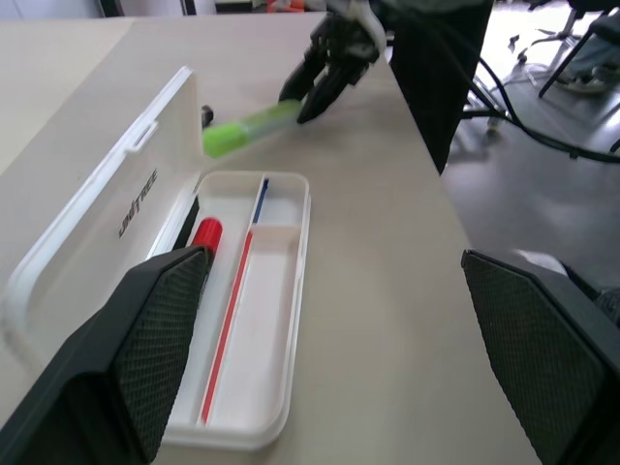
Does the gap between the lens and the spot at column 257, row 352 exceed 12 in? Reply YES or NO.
NO

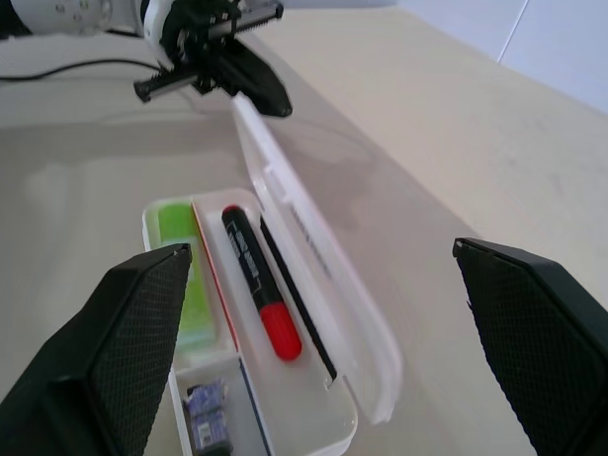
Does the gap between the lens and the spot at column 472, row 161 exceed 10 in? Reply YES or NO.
YES

